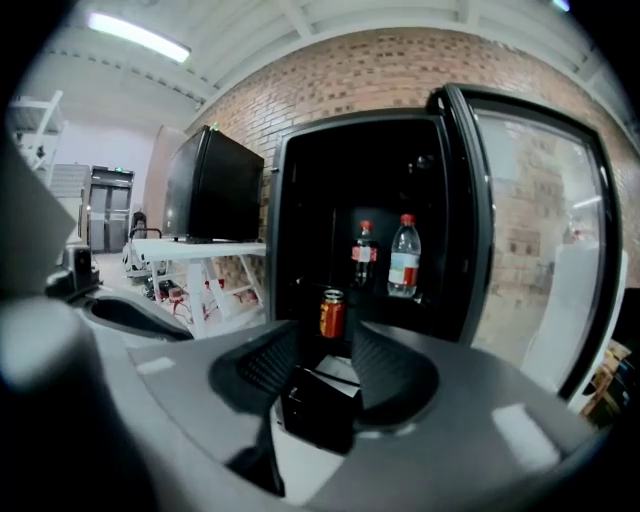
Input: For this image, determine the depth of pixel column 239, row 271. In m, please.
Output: 0.976 m
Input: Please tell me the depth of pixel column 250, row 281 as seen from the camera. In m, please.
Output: 0.579 m
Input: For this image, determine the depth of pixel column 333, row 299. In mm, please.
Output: 357 mm
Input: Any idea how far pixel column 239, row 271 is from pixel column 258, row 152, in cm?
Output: 82.1 cm
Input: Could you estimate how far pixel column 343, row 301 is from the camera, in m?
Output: 0.360 m
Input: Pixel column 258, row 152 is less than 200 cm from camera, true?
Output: yes
